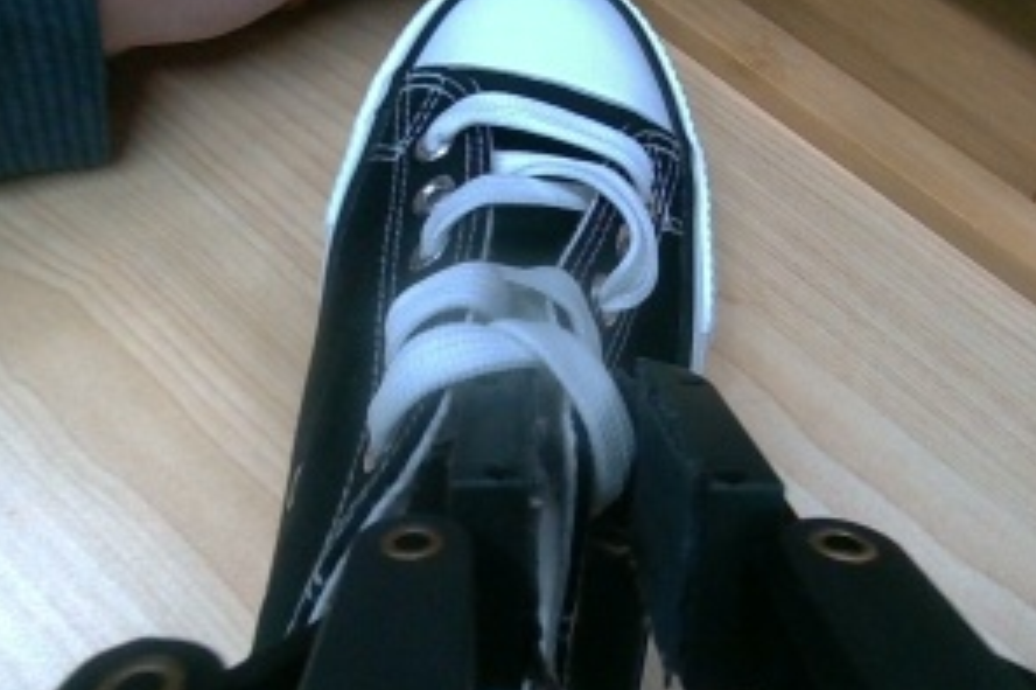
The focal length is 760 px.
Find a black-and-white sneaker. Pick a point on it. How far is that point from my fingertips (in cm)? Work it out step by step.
Where the fingertips would meet: pixel (566, 435), depth ≈ 11.2 cm
Black-and-white sneaker: pixel (519, 260), depth ≈ 13.6 cm
Ahead = object depth − fingertip depth = 13.6 − 11.2 = 2.4 cm
Right of the fingertips ≈ -0.6 cm
Down from the fingertips ≈ -3.0 cm
Total distance = √(ahead² + right² + down²) = √(2.4² + (-0.6)² + (-3.0)²) = 3.9 cm
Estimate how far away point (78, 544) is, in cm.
16.9
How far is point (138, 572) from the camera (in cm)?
16.8
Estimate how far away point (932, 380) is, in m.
0.20
